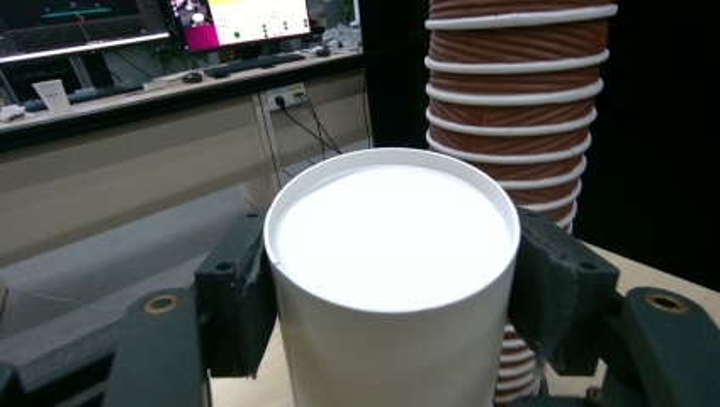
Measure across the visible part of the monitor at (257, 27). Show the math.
Physical size ≈ 58.8 cm
Edges: (177, 27), (309, 27)
Size in the image = 309 - 177 = 132 px
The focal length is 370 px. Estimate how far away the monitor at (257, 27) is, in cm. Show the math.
Distance from the camera = focal length * physical size / size in the image = 370 * 58.8 / 132 = 164.8 cm
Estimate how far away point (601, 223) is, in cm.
78.8
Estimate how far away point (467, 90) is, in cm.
17.2
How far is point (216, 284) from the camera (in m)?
0.07
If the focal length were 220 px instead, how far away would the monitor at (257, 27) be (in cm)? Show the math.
Distance from the camera = focal length * physical size / size in the image = 220 * 58.8 / 132 = 98.0 cm
